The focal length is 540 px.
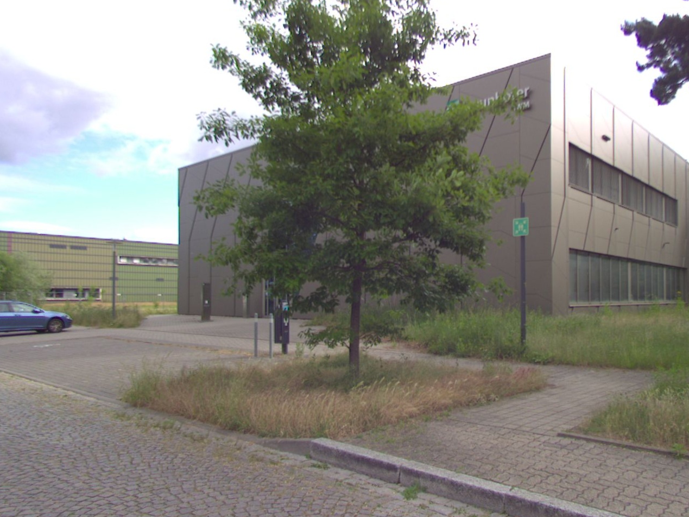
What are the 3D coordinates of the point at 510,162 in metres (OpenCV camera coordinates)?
(2.47, -1.39, 7.92)

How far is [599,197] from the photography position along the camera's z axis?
22.5m

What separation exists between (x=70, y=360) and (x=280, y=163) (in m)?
10.2

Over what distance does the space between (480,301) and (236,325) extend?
19.2m

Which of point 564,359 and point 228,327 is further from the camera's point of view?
point 228,327

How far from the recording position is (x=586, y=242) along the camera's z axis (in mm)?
21204

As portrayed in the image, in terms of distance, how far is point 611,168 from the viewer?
24.2 metres

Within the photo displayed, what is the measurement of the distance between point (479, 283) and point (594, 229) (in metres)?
15.3

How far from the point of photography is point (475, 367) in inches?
432

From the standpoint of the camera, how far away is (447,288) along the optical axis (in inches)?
368

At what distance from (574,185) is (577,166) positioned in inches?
39.1

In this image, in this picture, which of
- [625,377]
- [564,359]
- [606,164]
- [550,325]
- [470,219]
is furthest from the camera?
[606,164]

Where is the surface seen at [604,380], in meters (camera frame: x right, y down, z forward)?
(4.52, 2.05, 8.95)

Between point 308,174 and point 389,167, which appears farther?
point 389,167

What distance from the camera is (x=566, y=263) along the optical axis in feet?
64.3

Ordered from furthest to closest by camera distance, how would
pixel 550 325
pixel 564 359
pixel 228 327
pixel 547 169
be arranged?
1. pixel 228 327
2. pixel 547 169
3. pixel 550 325
4. pixel 564 359

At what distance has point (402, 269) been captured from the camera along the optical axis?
8.10 m

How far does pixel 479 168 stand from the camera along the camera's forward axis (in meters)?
8.48

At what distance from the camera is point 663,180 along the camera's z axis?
29.6 meters

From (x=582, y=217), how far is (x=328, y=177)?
1577cm

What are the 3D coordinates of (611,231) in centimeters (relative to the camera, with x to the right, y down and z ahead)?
(1195, -120, 2330)

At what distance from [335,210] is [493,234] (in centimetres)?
338

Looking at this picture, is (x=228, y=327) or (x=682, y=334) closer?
(x=682, y=334)
